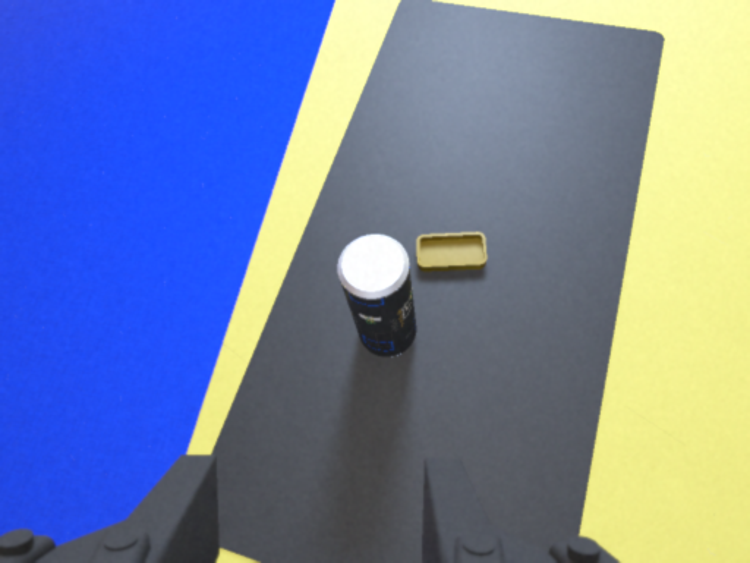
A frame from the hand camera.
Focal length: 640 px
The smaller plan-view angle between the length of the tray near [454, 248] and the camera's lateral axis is 0 degrees.
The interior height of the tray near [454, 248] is 0.008 m.
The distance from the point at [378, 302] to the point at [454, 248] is 0.173 m.
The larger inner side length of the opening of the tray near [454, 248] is 0.060 m.
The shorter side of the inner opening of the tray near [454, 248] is 0.030 m.
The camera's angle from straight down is 27 degrees.
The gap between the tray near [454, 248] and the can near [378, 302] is 0.042 m.
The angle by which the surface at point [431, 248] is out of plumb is 88 degrees.
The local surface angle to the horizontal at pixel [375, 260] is 0 degrees.
